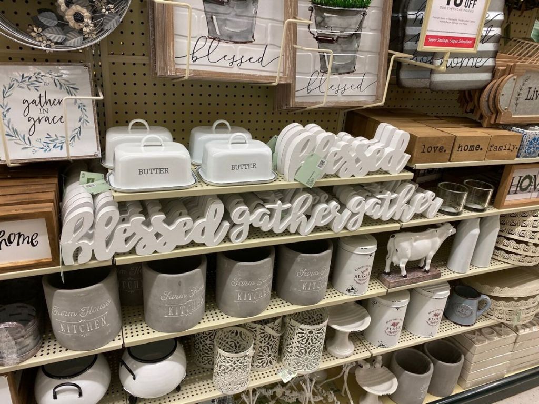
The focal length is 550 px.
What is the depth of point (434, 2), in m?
1.210
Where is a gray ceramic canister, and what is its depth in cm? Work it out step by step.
Pixel: (83, 307)
Edges: (77, 271), (91, 350)
Size in the image = √((91 - 77)² + (350 - 271)²) = 80 px
Real size ≈ 16.6 cm
Distance from the camera = focal length × real size / size in the image = 550 × 16.6 / 80 = 114.1 cm
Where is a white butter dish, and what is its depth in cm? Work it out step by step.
Pixel: (151, 164)
Edges: (114, 164), (190, 164)
Size in the image = 190 - 114 = 76 px
Real size ≈ 14.8 cm
Distance from the camera = focal length × real size / size in the image = 550 × 14.8 / 76 = 107.1 cm
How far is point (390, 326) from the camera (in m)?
1.504
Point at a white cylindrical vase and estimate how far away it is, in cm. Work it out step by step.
Pixel: (354, 264)
Edges: (346, 294), (361, 234)
Size in the image = √((361 - 346)² + (294 - 234)²) = 62 px
Real size ≈ 15.5 cm
Distance from the camera = focal length × real size / size in the image = 550 × 15.5 / 62 = 137.5 cm
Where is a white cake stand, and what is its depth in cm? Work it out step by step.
Pixel: (345, 326)
Edges: (335, 356), (354, 303)
Size in the image = √((354 - 335)² + (356 - 303)²) = 56 px
Real size ≈ 15.3 cm
Distance from the camera = focal length × real size / size in the image = 550 × 15.3 / 56 = 150.3 cm
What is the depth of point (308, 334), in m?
1.382
